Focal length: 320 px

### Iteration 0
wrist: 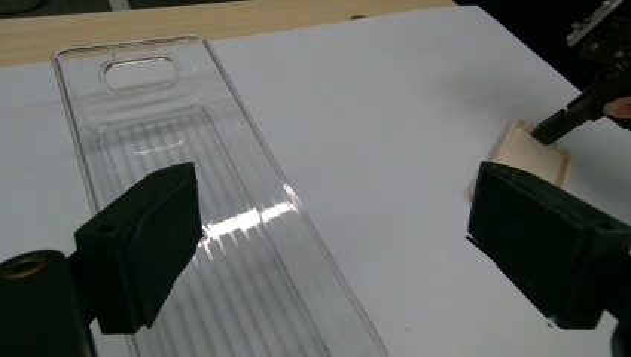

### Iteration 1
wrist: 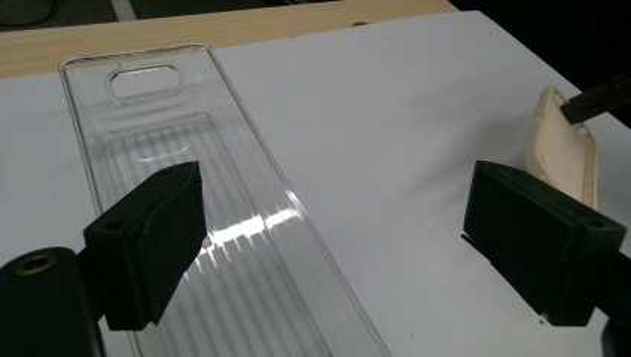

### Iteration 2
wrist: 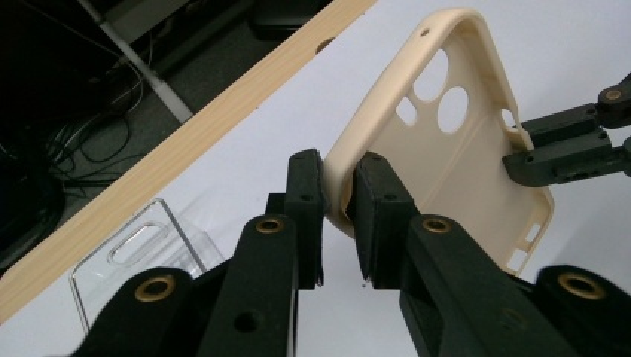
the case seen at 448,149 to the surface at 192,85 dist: 1589 millimeters
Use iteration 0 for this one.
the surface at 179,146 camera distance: 269 millimeters
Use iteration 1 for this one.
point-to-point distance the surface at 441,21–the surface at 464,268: 420 millimeters
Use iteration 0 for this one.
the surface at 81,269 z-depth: 61 millimeters
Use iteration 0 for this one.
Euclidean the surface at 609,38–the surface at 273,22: 363 millimeters
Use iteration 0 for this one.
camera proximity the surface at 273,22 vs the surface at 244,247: The surface at 244,247
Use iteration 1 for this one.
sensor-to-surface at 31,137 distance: 249 millimeters
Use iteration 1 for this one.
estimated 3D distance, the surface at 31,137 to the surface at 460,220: 369 millimeters
